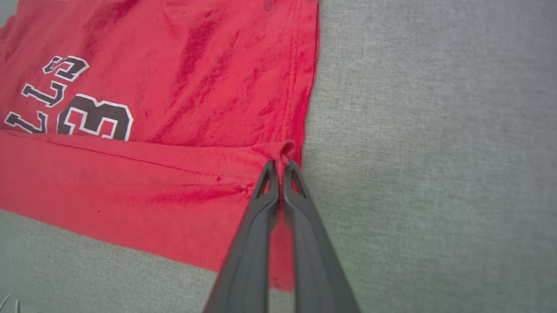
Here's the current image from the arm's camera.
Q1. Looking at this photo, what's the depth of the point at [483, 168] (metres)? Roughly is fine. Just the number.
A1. 0.12

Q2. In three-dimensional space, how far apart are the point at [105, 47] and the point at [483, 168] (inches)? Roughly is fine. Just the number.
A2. 12

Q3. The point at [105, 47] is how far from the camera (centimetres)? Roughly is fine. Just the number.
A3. 19

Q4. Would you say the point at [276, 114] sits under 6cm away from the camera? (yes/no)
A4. no

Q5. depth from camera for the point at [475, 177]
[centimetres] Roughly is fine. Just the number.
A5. 12

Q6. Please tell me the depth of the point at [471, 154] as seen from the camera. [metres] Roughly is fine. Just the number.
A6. 0.13

